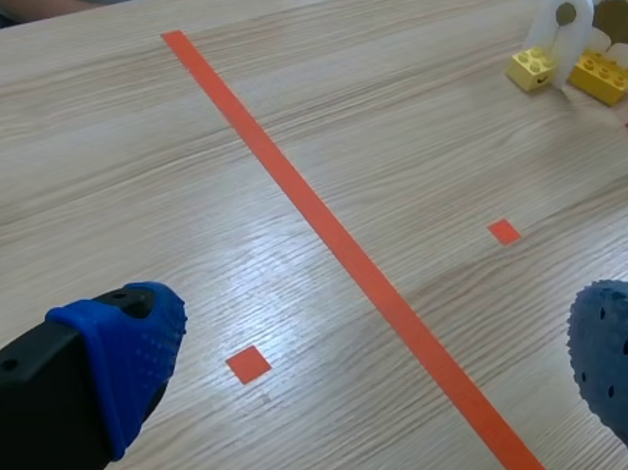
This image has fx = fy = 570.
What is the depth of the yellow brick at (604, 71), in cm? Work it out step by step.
Actual size ≈ 3.7 cm
Opposite edges: (592, 94), (612, 59)
Size in the image = √((612 − 592)² + (94 − 59)²) = 40 px
Depth = focal length × actual size ÷ size in the image = 570 × 3.7 ÷ 40 = 52.7 cm
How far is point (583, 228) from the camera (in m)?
0.430
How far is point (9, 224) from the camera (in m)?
0.370
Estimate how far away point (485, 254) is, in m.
0.404
